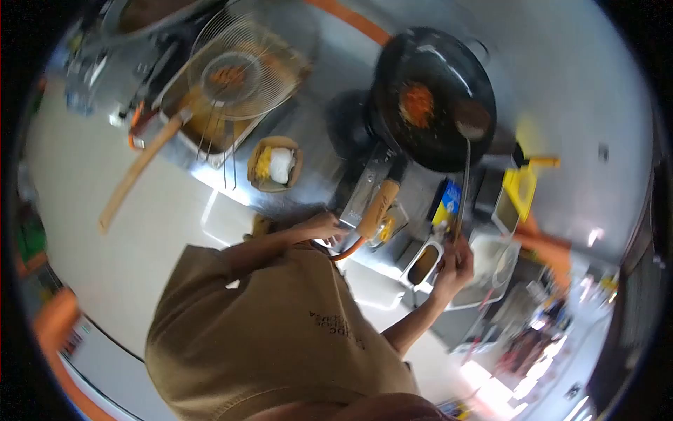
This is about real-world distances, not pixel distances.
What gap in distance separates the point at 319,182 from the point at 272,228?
21.1 cm

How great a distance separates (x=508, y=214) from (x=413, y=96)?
81.7cm

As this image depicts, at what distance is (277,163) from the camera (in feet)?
1.626

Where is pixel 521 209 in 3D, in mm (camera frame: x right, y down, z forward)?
(839, -14, 738)

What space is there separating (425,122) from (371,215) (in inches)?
13.16

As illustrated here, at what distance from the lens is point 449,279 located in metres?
0.367

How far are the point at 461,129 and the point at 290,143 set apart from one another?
411 millimetres

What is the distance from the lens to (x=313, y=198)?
621 millimetres

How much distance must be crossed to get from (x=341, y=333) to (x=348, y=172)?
0.510 m

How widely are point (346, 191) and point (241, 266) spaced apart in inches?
16.11

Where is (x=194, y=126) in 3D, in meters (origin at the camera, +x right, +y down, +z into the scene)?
(-0.359, -0.211, 0.403)

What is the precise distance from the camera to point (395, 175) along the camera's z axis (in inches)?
17.50

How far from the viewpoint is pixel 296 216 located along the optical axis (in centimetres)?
63.5

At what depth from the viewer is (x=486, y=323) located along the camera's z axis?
3.534 ft

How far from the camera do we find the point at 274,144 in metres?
0.490

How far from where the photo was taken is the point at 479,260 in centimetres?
90.5

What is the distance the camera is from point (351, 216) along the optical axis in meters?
0.574

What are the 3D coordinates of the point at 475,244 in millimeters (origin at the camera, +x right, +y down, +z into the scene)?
(623, 148, 847)
